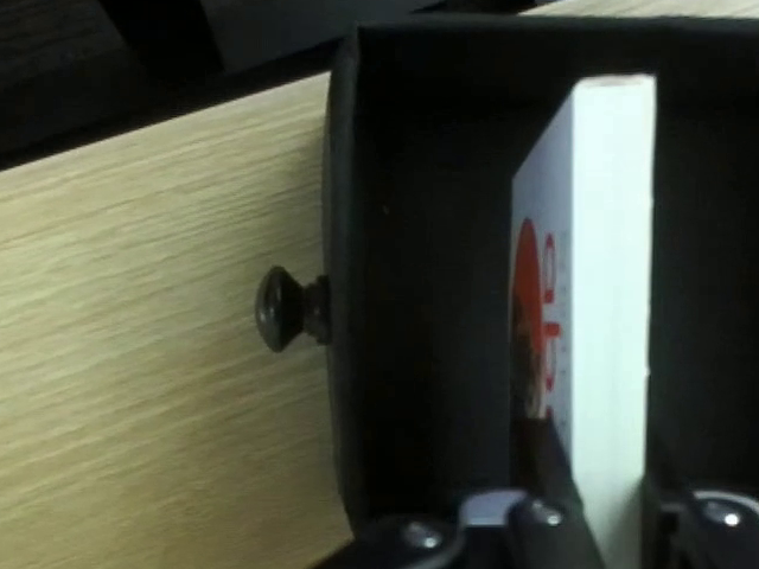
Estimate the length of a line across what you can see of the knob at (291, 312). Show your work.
Actual size ≈ 1.8 cm
Edge pixels: (291, 275), (291, 343)
Size in pixels = 343 - 275 = 68 px
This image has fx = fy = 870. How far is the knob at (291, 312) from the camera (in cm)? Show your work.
Distance = focal length · actual size / size in pixels = 870 · 1.8 / 68 = 23.0 cm
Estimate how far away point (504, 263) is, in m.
0.278
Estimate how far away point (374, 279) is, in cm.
27.4
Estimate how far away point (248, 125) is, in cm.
27.4
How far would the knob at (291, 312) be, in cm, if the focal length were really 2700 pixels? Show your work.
Distance = focal length · actual size / size in pixels = 2700 · 1.8 / 68 = 71.5 cm
